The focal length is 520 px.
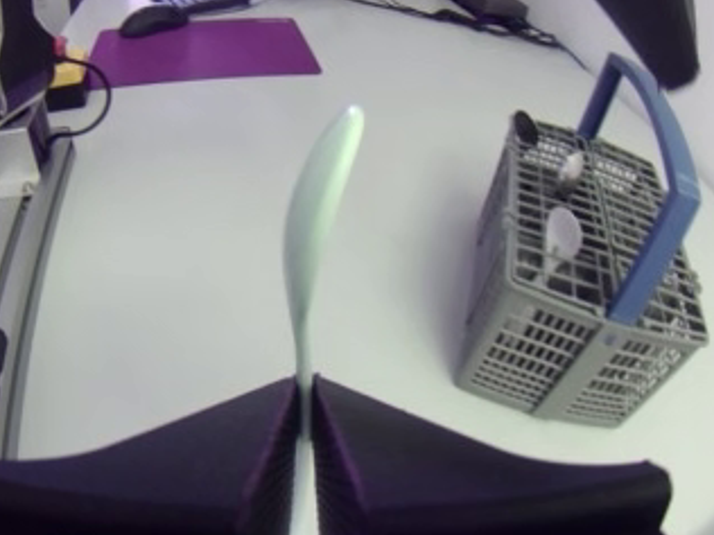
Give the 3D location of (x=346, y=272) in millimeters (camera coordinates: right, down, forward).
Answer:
(-8, 4, 434)

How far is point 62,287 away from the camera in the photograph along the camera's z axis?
0.376 metres

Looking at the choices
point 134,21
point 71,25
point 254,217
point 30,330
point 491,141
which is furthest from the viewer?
point 71,25

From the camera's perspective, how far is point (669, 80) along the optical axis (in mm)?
113

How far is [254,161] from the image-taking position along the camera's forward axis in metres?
0.528

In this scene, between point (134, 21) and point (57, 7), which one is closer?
point (134, 21)

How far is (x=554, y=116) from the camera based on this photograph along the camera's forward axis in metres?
0.717

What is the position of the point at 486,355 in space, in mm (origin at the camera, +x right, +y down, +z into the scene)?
(86, 58, 328)

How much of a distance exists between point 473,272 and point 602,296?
17.8 centimetres

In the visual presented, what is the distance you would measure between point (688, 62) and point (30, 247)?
1.406ft

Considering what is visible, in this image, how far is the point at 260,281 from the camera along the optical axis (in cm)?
41.3

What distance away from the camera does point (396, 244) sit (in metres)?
0.467

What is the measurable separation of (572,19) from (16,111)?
1.001 meters

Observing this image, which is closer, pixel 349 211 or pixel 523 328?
pixel 523 328

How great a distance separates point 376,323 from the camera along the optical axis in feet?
1.312

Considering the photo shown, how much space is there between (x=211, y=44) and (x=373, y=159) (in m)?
0.381

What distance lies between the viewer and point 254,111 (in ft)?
1.970
